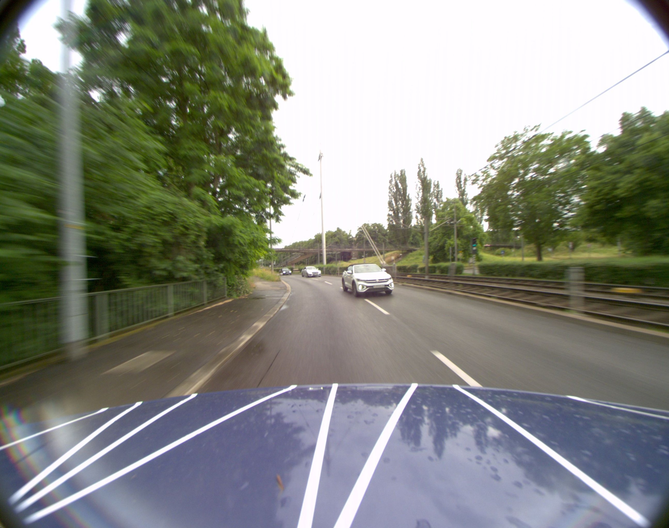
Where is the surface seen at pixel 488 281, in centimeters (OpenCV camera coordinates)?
(1120, 109, 1720)

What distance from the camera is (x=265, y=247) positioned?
12696 millimetres

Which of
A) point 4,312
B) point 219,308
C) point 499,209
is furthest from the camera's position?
point 499,209

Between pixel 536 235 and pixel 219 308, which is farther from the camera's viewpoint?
pixel 536 235

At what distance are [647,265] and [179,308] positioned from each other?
59.3 feet

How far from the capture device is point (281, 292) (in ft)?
48.5

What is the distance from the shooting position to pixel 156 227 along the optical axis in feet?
21.8

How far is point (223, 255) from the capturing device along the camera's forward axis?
1022cm

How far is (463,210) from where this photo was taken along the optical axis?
52.1 meters

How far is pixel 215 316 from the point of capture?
25.8 ft

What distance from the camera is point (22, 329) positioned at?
13.3 feet

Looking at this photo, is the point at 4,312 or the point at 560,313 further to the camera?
the point at 560,313

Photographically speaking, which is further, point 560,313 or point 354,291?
point 354,291

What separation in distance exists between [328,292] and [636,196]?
2440cm

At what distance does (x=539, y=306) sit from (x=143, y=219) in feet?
41.4

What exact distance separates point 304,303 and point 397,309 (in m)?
4.29

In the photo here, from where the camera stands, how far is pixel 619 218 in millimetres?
17491

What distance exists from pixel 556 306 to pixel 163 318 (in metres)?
12.2

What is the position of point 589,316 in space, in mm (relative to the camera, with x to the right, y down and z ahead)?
(6944, 1364, 6430)

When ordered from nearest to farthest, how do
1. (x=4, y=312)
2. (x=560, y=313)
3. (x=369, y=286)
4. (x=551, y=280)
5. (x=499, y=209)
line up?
(x=4, y=312) < (x=560, y=313) < (x=369, y=286) < (x=551, y=280) < (x=499, y=209)

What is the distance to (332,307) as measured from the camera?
9134 millimetres

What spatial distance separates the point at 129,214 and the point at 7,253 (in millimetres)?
3666

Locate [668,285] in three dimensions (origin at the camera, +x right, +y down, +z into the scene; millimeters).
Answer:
(13038, 754, 9221)
